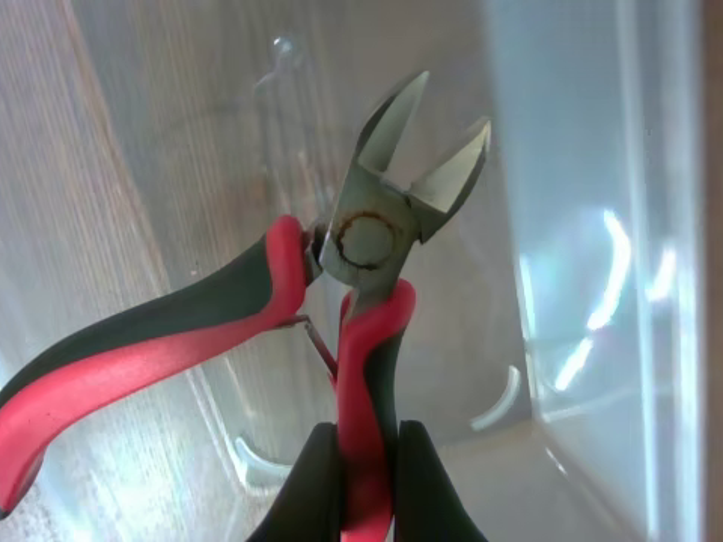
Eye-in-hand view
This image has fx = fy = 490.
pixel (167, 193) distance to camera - 8.3 in
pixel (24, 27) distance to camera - 7.4 in
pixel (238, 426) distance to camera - 9.6 in
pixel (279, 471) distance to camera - 9.9 in
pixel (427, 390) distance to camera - 9.8 in
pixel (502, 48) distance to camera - 8.2 in
